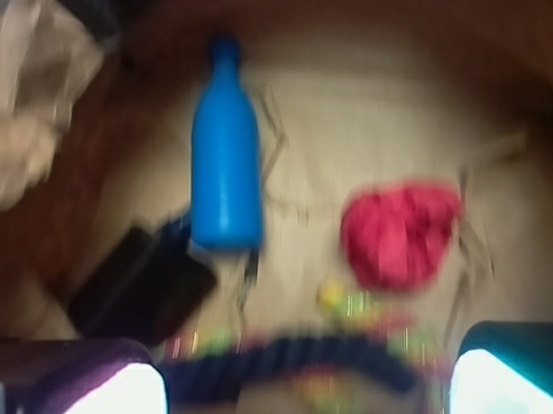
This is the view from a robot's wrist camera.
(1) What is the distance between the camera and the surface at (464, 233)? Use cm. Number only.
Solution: 17.4
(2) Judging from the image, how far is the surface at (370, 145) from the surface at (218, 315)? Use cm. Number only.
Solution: 11.0
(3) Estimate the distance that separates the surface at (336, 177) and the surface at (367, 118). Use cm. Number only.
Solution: 3.4
